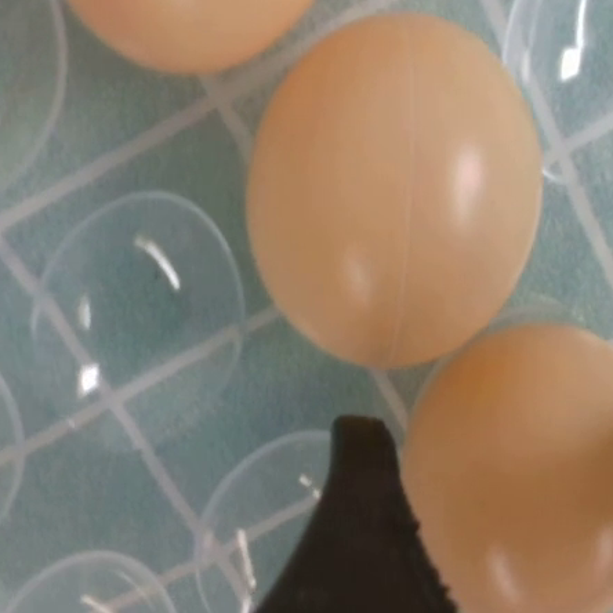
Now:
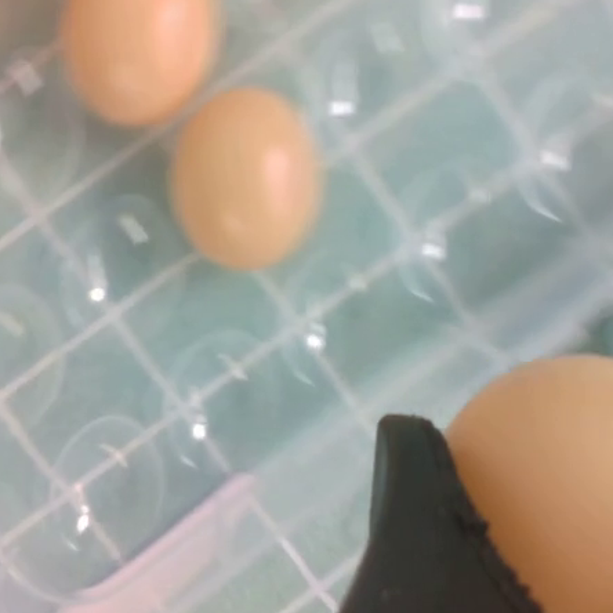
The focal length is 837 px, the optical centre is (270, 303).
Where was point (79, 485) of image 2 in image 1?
out of view
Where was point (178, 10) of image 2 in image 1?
out of view
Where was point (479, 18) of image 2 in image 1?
out of view
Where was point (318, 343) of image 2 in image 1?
hidden
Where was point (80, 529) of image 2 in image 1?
out of view
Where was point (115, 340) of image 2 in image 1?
[112, 441]
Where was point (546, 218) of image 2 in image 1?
out of view
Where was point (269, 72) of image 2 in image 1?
out of view
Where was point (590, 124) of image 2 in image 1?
out of view
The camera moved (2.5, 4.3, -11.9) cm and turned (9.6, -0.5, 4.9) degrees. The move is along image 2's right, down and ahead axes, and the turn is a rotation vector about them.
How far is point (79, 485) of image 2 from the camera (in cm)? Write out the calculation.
Same point in image 1: out of view, so can't triangulate
Estimated depth: about 27.8 cm
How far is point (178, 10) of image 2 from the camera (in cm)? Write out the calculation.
Same point in image 1: out of view, so can't triangulate
Estimated depth: about 22.7 cm
